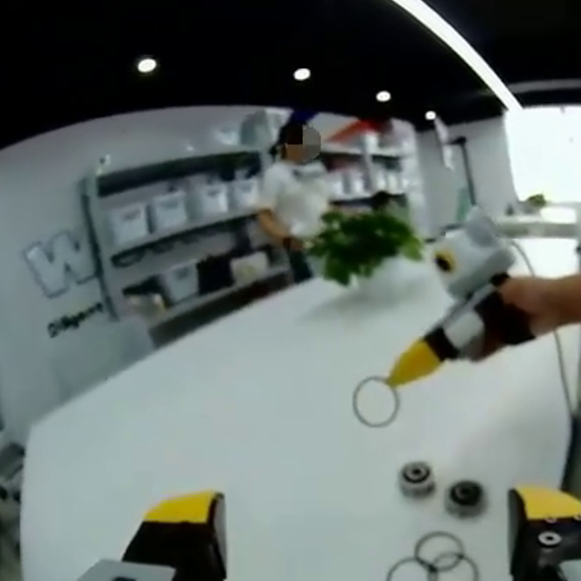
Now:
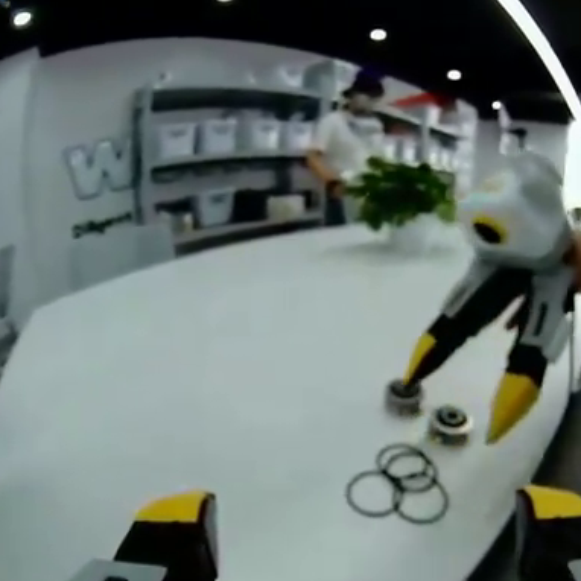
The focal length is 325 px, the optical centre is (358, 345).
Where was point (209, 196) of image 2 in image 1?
[173, 272]
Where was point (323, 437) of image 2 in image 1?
[352, 537]
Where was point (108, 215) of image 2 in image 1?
[80, 308]
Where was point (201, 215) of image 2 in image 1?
[169, 292]
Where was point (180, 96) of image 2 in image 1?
[124, 177]
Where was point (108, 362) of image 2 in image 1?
[124, 489]
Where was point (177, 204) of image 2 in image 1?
[143, 286]
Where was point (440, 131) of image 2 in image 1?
[382, 155]
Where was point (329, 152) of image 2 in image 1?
[279, 208]
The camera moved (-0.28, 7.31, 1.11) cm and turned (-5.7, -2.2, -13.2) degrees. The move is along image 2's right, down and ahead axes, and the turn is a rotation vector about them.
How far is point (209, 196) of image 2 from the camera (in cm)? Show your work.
Same point in image 1: (173, 272)
Lens distortion: too large to triangulate
Depth ≈ 204.7 cm
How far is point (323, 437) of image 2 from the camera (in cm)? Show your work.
Same point in image 1: (352, 537)
Lens distortion: too large to triangulate
Depth ≈ 29.1 cm
